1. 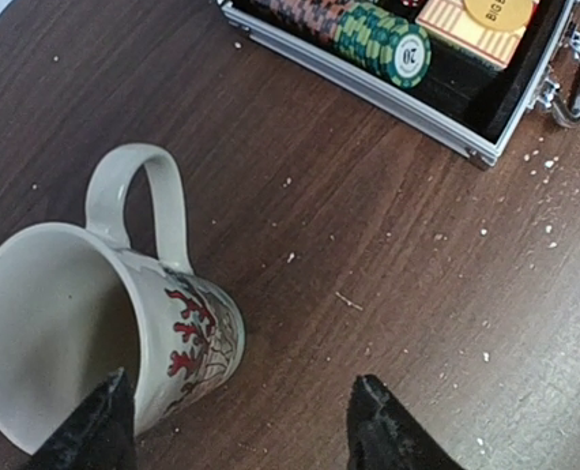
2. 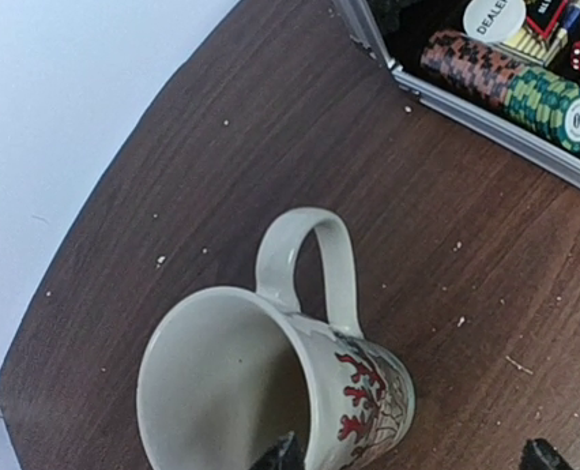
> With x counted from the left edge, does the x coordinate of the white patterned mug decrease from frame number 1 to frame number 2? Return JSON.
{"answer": "no"}
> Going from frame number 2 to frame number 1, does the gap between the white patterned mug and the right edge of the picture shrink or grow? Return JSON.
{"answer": "grow"}
